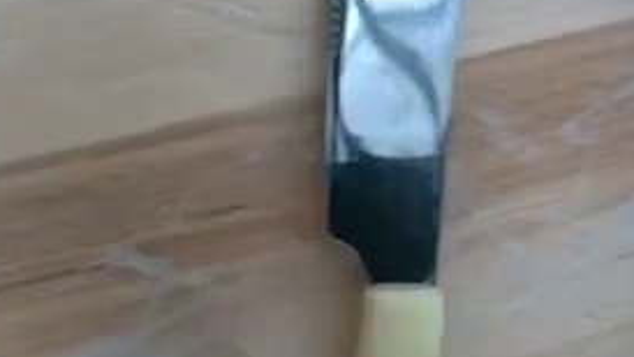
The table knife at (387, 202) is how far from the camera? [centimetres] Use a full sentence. Seen from the camera, the table knife at (387, 202) lies at a depth of 9.7 cm.
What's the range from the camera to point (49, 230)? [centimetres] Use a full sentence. The camera is separated from point (49, 230) by 8.8 cm.
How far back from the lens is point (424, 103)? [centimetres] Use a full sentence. The distance between the lens and point (424, 103) is 9.5 cm.
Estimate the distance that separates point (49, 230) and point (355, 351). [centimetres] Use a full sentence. The Euclidean distance from point (49, 230) to point (355, 351) measures 4.3 cm.
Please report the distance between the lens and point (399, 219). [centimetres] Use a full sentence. The camera sees point (399, 219) at a depth of 9.8 cm.
